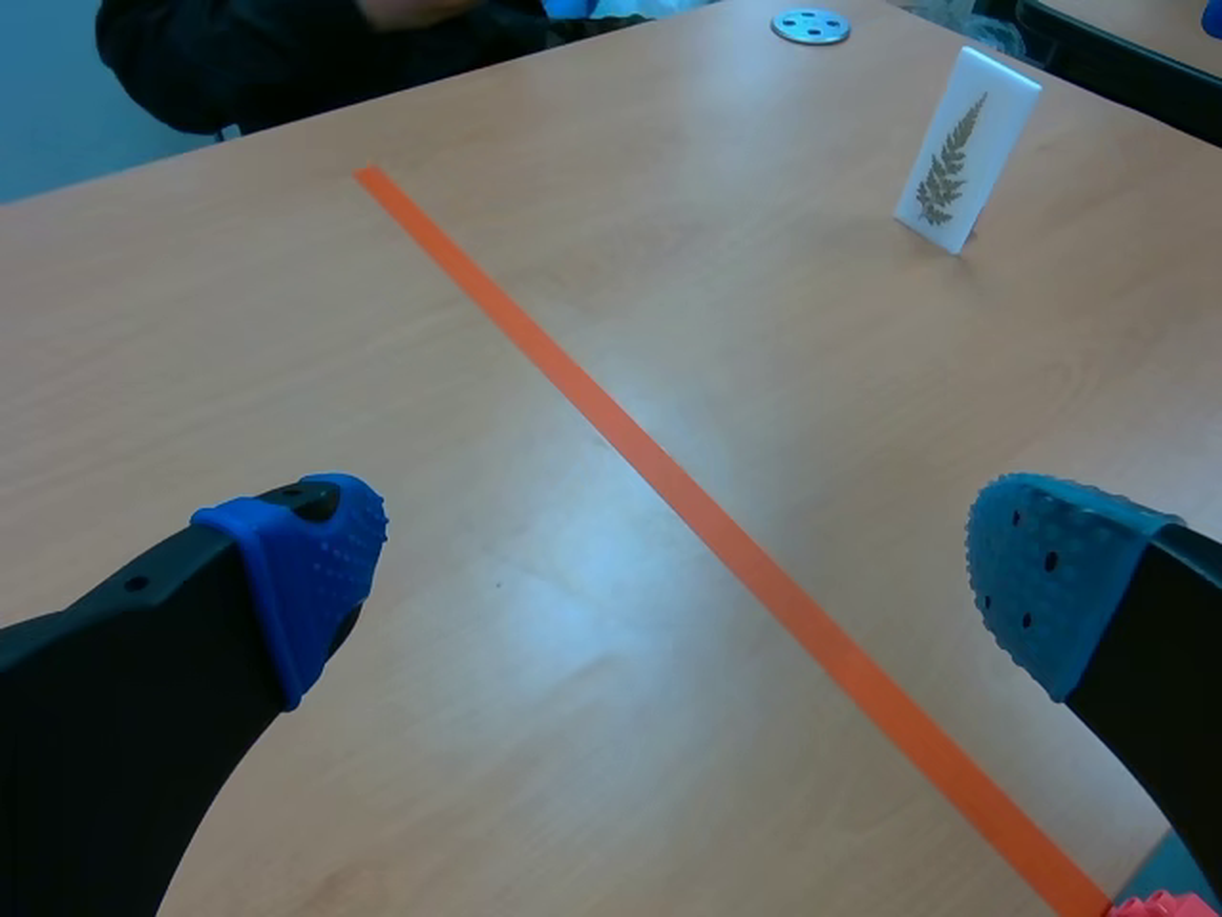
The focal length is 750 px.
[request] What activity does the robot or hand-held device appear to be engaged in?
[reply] Positioning an open, empty gripper above a table
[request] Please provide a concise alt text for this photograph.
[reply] Two blue-tipped gripper fingers extend over a wooden table marked with an orange strip and holding a white upright piece with a leaf design.
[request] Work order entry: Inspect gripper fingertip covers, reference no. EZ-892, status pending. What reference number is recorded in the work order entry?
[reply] The recorded reference number is EZ-892.
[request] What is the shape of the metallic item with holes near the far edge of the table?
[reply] A round, flat disc
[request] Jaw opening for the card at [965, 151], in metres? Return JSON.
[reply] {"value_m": 0.053}
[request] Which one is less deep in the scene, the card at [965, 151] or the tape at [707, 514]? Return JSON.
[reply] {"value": "tape"}
